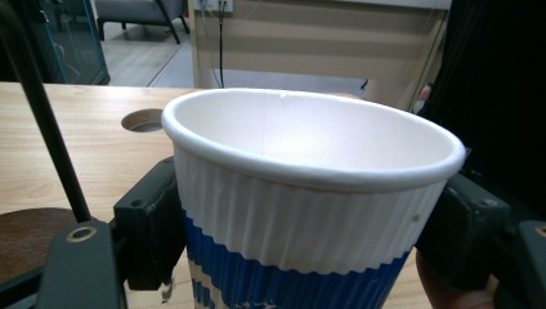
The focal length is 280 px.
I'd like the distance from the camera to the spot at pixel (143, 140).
0.25 m
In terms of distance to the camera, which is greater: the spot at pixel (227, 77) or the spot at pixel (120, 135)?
The spot at pixel (227, 77)
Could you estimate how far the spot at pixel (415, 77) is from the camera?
1.51 m
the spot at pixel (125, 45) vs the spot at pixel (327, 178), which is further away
The spot at pixel (125, 45)
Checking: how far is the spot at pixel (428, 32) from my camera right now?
1.38 m
